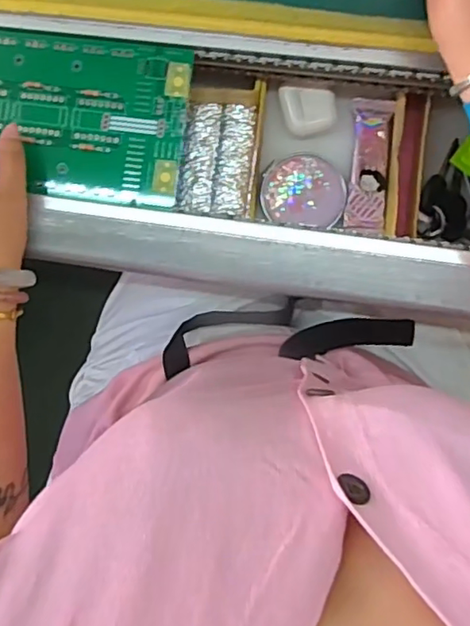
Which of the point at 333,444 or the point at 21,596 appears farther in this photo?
the point at 333,444

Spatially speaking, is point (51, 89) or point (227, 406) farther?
point (51, 89)

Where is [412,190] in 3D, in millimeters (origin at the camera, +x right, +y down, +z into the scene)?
(146, -103, 488)

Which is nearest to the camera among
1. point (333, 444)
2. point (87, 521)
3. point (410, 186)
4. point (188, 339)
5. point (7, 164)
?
point (87, 521)

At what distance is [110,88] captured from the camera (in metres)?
0.417

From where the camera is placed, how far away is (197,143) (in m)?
0.515

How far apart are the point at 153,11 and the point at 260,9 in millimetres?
78

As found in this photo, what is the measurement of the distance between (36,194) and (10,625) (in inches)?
11.49

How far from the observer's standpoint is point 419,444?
27.7 centimetres

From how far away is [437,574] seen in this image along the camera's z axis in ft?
0.782

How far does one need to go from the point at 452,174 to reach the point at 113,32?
29.9 cm

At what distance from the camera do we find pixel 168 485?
262 mm

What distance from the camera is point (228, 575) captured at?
0.775 feet

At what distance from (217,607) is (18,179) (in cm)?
30.4

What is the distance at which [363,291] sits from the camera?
42.7cm

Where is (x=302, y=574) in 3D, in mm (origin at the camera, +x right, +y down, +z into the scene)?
(25, 99, 239)

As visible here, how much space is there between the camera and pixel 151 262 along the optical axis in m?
0.424

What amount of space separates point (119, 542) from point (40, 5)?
37.1cm

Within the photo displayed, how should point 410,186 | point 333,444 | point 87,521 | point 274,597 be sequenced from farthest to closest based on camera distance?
point 410,186 → point 333,444 → point 87,521 → point 274,597

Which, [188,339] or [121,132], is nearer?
[121,132]

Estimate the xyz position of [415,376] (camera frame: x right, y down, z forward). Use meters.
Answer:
(0.164, 0.056, 0.561)

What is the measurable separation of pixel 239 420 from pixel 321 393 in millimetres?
55

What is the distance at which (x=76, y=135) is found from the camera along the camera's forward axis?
1.383 ft
